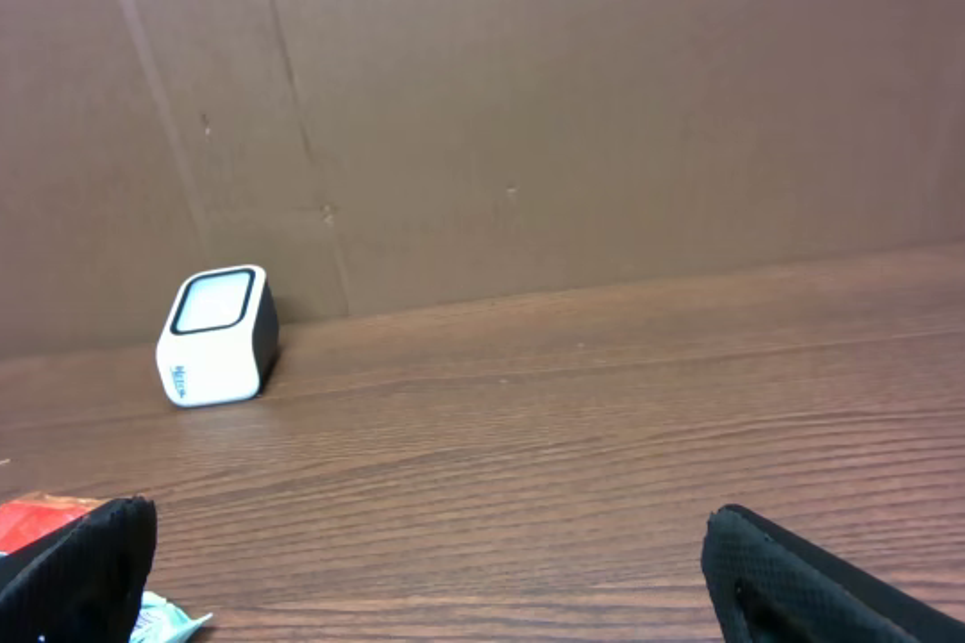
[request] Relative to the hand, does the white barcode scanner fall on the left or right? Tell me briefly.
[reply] Pretty sure it's left.
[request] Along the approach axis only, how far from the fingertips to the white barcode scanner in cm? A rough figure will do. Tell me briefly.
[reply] Still 38 centimeters.
